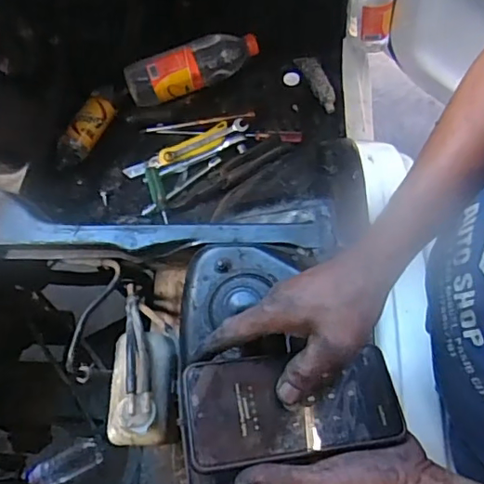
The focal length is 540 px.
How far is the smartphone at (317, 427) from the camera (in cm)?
41.7
